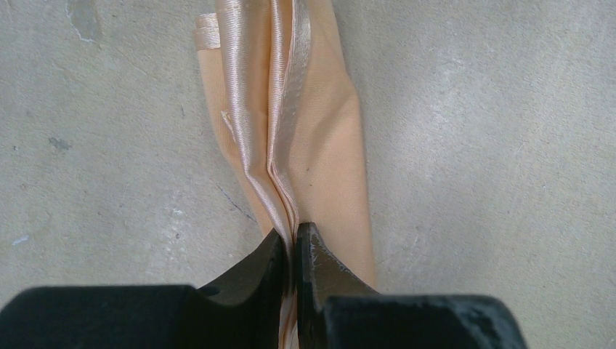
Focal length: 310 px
depth reading for point (350, 114) (centimeters):
14.3
farther from lens, point (441, 183) or point (269, 300):
point (441, 183)
distance camera to point (346, 191) (centimeters):
15.0
straight-line distance point (441, 183) to point (350, 114) (centimeters):
5.9
point (234, 208) camera distance (centimeters):
15.7
